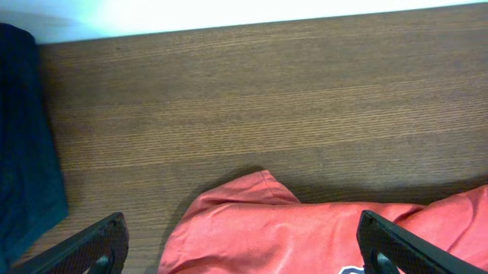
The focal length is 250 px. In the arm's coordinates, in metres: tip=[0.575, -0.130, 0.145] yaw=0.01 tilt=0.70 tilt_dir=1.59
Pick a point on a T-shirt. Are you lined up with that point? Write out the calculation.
T-shirt: pixel (248, 231)
Going straight down, the gripper lands at: (244, 210)
Offset right in the image ≈ 0.003 m
Offset up in the image ≈ -0.018 m
Image right, in the arm's axes = (cos(yaw), sin(yaw)) = (cos(0.01), sin(0.01)) = (1.000, 0.010)
Image up, in the arm's axes = (-sin(yaw), cos(yaw)) = (-0.010, 1.000)
Move = offset right * image right + offset up * image up = 0.003 * (1.000, 0.010) + (-0.018) * (-0.010, 1.000) = (0.003, -0.018) m
New position = tip + move = (0.575, -0.130) + (0.003, -0.018) = (0.578, -0.148) m
Distance to move = sqrt(0.003^2 + (-0.018)^2) = 0.018 m
Lined up (within 0.02 m)? 0.018 < 0.02, so yes
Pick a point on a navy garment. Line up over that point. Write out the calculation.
Navy garment: pixel (33, 198)
Going straight down, the gripper lands at: (244, 210)
Offset right in the image ≈ -0.193 m
Offset up in the image ≈ 0.008 m
Image right, in the arm's axes = (cos(yaw), sin(yaw)) = (cos(0.01), sin(0.01)) = (1.000, 0.010)
Image up, in the arm's axes = (-sin(yaw), cos(yaw)) = (-0.010, 1.000)
Move = offset right * image right + offset up * image up = -0.193 * (1.000, 0.010) + 0.008 * (-0.010, 1.000) = (-0.193, 0.006) m
New position = tip + move = (0.575, -0.130) + (-0.193, 0.006) = (0.382, -0.124) m
Distance to move = sqrt((-0.193)^2 + 0.006^2) = 0.193 m
Already lined up (within 0.02 m)? 0.193 >= 0.02, so no
